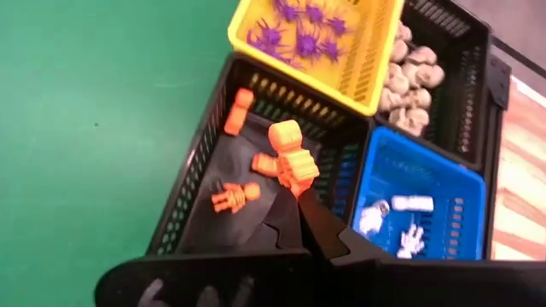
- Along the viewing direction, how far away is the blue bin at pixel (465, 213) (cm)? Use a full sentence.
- From where the picture was taken, the blue bin at pixel (465, 213) is about 22.1 cm away.
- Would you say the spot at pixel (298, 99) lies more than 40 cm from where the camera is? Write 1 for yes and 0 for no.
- 0
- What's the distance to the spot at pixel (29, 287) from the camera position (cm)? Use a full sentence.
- The spot at pixel (29, 287) is at a depth of 16.6 cm.
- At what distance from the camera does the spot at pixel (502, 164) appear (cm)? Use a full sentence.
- The distance between the lens and the spot at pixel (502, 164) is 31.9 cm.
